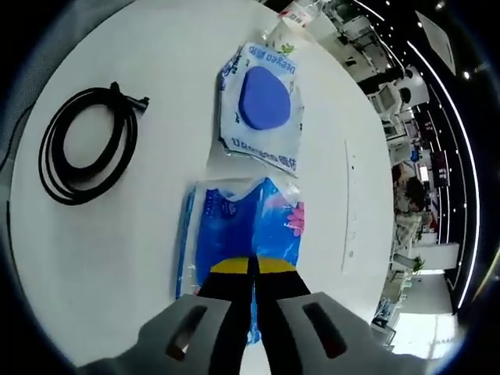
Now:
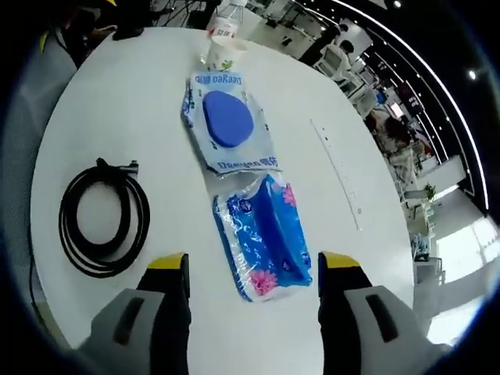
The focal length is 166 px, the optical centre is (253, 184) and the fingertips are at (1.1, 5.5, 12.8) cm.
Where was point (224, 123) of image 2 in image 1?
[258, 102]
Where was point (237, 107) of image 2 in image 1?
[279, 93]
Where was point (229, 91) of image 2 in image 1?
[278, 74]
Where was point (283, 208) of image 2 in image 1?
[278, 228]
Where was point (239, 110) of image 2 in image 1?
[280, 97]
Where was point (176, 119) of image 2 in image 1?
[212, 77]
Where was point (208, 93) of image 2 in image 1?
[256, 67]
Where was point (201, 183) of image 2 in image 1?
[204, 151]
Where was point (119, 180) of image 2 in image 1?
[121, 110]
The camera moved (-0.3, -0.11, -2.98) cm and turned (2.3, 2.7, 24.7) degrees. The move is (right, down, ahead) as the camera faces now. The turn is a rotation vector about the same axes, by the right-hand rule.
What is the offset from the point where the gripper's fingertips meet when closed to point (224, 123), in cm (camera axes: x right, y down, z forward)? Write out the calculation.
Match in image 1: (258, 102)
Lens distortion: small
With the camera's turn undone = (258, 102) rotated by (-2.3, -2.7, -24.7) degrees = (218, 117)
Parallax in x = 218 − 224 = -6 px, too small to triangulate
Depth ≈ 22.5 cm
Right of the camera ≈ -4.1 cm
Down from the camera ≈ -8.8 cm
Offset = (right, down, depth) − fingertips = (-4.1, -8.8, 22.5) − (1.1, 5.5, 12.8) = (-5.2, -14.3, 9.7) cm
Between the fingers? no
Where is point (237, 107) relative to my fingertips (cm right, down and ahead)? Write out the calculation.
Match in image 1: (279, 93)
Lens distortion: too large to triangulate
Depth ≈ 24.9 cm
Right of the camera ≈ -2.5 cm
Down from the camera ≈ -12.6 cm
Offset = (right, down, depth) − fingertips = (-2.5, -12.6, 24.9) − (1.1, 5.5, 12.8) = (-3.6, -18.1, 12.1) cm
Between the fingers? no
